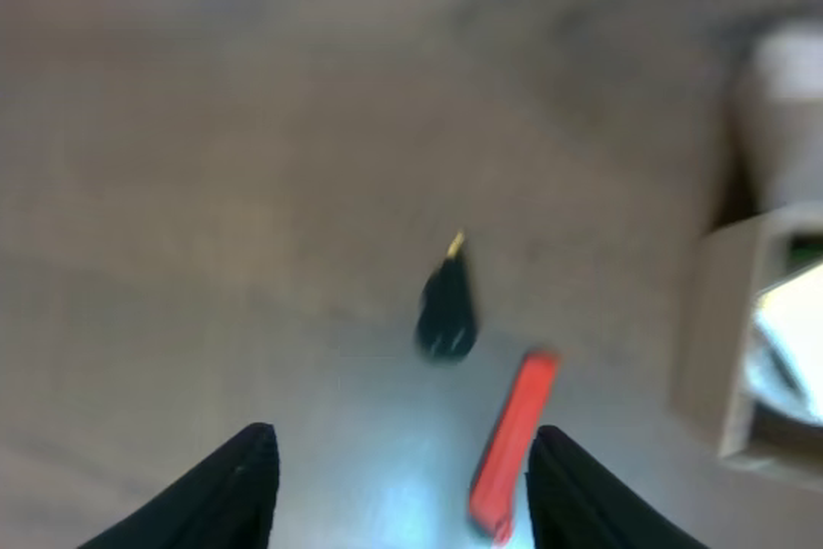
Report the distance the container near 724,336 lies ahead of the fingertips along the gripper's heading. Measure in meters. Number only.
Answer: 0.186
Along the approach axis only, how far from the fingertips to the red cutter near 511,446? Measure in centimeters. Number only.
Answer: 20.9
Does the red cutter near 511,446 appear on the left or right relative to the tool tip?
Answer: right
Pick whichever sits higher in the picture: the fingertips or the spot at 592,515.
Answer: the fingertips
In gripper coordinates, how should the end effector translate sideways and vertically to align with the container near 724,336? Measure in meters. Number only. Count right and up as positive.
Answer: 0.201, -0.095
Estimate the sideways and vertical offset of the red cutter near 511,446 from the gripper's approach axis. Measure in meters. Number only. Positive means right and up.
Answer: 0.084, -0.209
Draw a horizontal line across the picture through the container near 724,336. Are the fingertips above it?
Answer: no
